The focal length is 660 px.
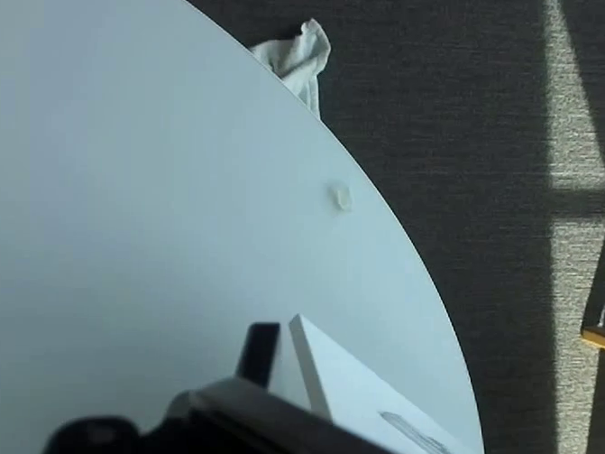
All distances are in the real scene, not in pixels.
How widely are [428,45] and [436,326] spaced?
0.796 metres

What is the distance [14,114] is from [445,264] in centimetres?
99.4

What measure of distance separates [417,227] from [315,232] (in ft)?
2.745

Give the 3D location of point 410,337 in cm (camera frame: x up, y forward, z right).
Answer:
(-7.8, 46.1, 7.7)

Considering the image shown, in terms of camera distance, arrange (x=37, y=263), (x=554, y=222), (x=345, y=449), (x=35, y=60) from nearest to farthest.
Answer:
1. (x=345, y=449)
2. (x=35, y=60)
3. (x=37, y=263)
4. (x=554, y=222)

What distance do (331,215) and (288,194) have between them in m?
0.031

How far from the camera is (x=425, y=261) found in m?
1.263

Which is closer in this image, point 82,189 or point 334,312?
point 82,189

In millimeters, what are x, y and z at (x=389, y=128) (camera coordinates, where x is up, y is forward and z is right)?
(175, 1182, 155)

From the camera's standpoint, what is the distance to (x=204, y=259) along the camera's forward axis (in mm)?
426

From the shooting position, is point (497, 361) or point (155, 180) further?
point (497, 361)

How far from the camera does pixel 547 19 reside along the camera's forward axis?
45.53 inches

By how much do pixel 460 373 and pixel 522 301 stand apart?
90.0 centimetres

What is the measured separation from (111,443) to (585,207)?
1305 millimetres

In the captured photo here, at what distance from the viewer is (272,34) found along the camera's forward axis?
43.94 inches

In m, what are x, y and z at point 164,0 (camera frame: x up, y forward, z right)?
(0.128, 0.384, -0.077)

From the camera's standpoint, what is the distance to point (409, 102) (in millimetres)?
1172

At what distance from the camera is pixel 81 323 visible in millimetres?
426

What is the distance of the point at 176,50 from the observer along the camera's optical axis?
0.392m

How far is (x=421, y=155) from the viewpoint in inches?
47.36

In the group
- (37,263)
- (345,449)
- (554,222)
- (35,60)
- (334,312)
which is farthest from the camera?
(554,222)

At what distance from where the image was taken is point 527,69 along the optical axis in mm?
1178

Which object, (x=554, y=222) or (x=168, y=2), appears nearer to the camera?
(x=168, y=2)
